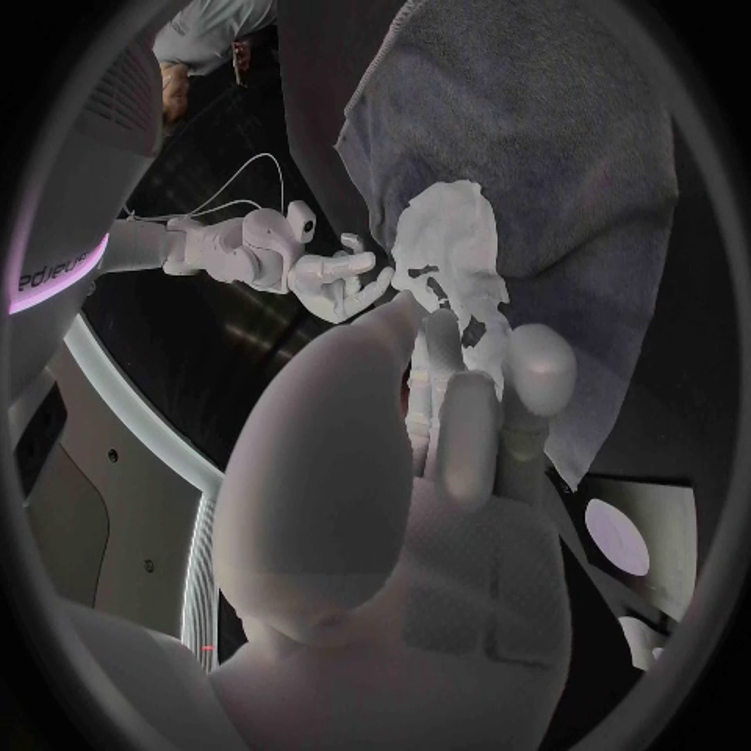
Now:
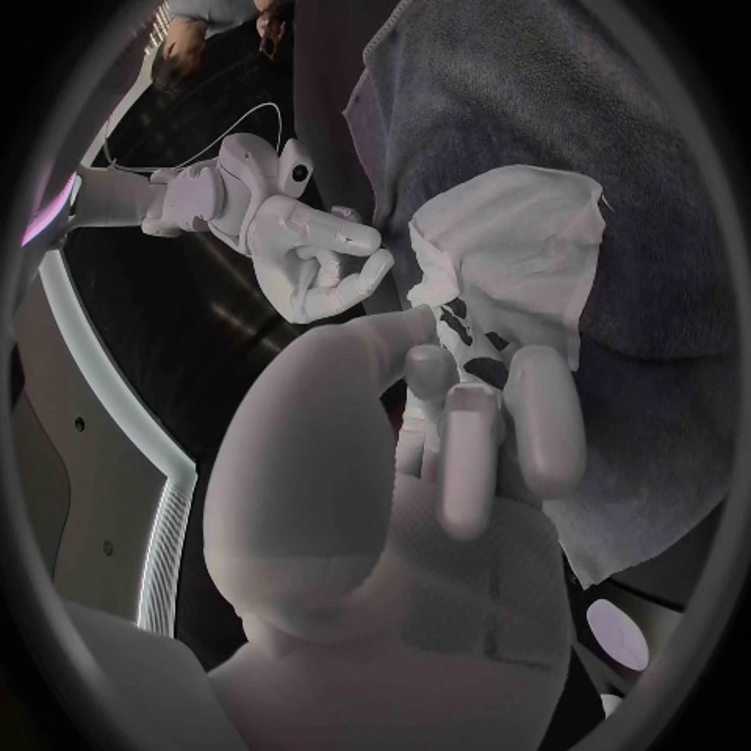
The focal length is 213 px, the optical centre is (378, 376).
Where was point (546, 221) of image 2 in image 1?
[467, 212]
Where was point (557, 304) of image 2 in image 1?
[484, 262]
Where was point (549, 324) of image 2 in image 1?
[484, 277]
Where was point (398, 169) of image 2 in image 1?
[379, 191]
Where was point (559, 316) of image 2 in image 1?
[486, 270]
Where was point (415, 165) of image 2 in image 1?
[390, 187]
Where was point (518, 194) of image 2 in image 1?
[450, 200]
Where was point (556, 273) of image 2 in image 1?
[479, 242]
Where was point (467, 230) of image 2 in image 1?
[428, 228]
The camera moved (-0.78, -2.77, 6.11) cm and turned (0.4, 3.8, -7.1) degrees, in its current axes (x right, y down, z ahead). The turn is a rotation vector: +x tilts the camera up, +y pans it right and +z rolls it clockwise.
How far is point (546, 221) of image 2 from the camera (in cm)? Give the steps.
Same point in image 1: (467, 212)
Lens distortion: too large to triangulate
Depth ≈ 6.2 cm
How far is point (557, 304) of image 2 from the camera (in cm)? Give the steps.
Same point in image 1: (484, 262)
Lens distortion: too large to triangulate
Depth ≈ 7.2 cm
